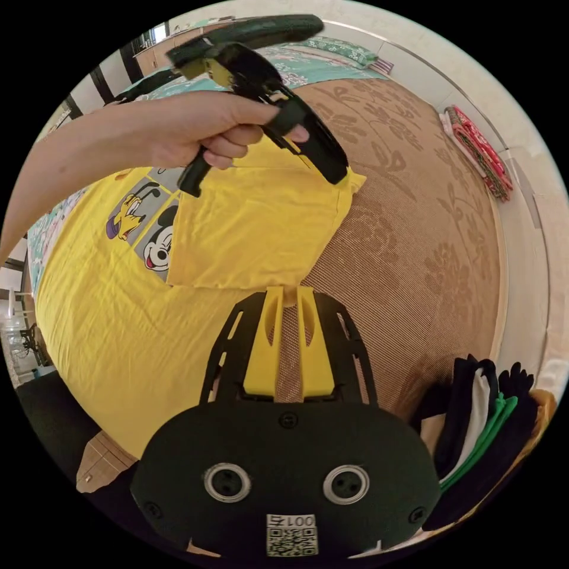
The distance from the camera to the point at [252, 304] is 101 mm.
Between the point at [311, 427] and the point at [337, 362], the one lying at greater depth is the point at [337, 362].
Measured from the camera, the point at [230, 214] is 158 mm away.
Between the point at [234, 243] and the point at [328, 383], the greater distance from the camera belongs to the point at [234, 243].
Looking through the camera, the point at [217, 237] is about 154 mm away.
